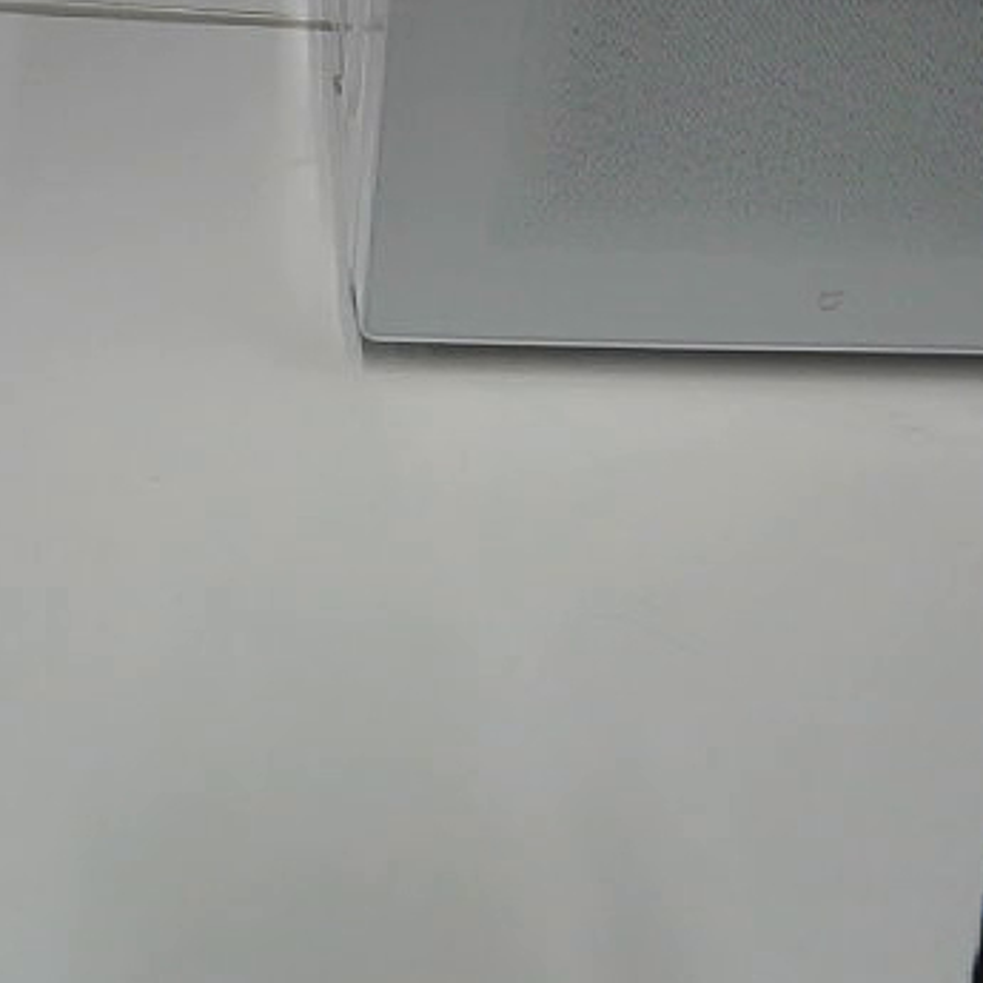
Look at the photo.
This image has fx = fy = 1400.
Prompt: Sideways adjustment for the microwave @ (822, 149)?
Options: left: 137 mm | right: 137 mm
Response: right: 137 mm

Prompt: In the direction the gripper is pointing, how far off is the microwave @ (822, 149)?
Options: 273 mm | 547 mm | 386 mm
Response: 386 mm

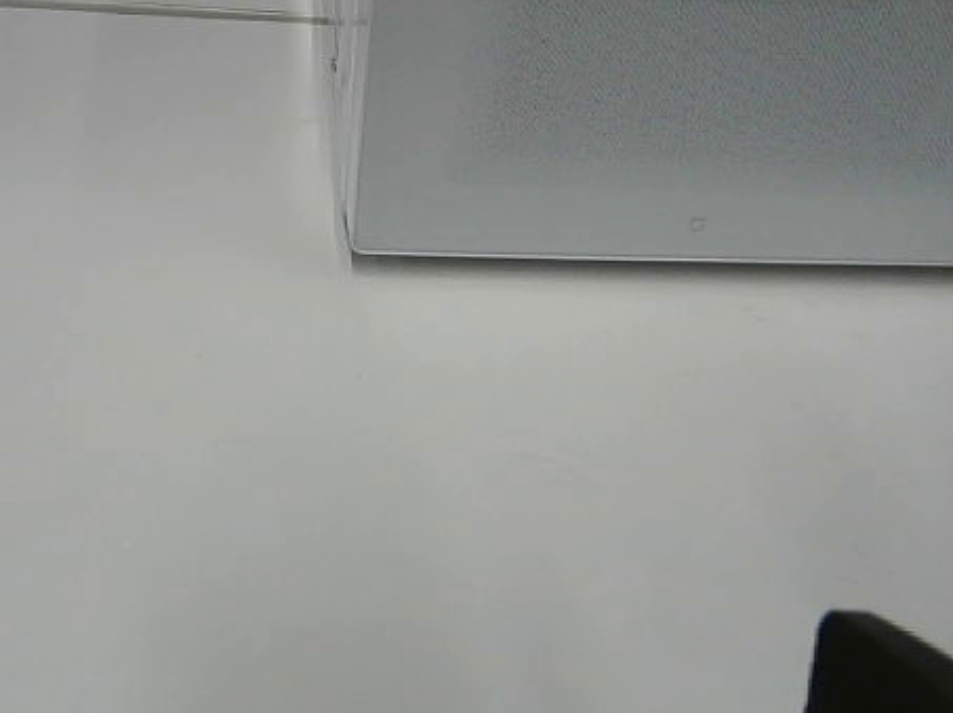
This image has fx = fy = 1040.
Prompt: Sideways adjustment for the microwave @ (691, 112)?
Options: left: 137 mm | right: 137 mm
Response: right: 137 mm

Prompt: In the direction the gripper is pointing, how far off is the microwave @ (691, 112)?
Options: 386 mm | 709 mm
Response: 386 mm

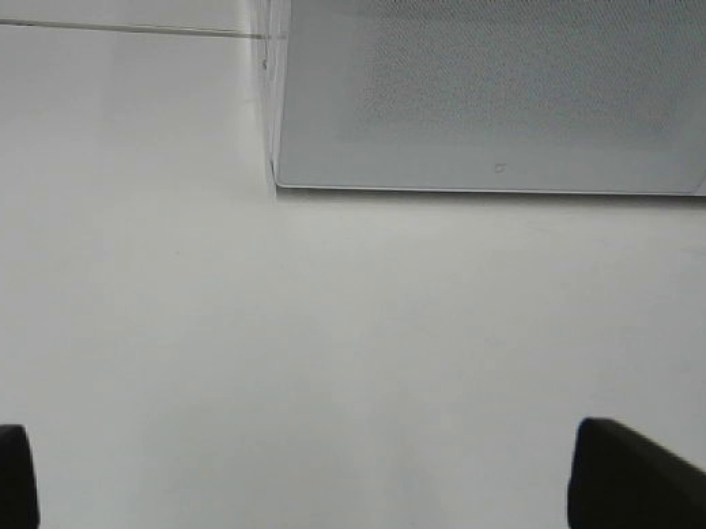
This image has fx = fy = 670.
Prompt: Sideways adjustment for the microwave @ (487, 95)?
Options: left: 131 mm | right: 131 mm
Response: right: 131 mm

Prompt: In the direction the gripper is pointing, how far off is the microwave @ (487, 95)?
Options: 386 mm | 208 mm
Response: 386 mm

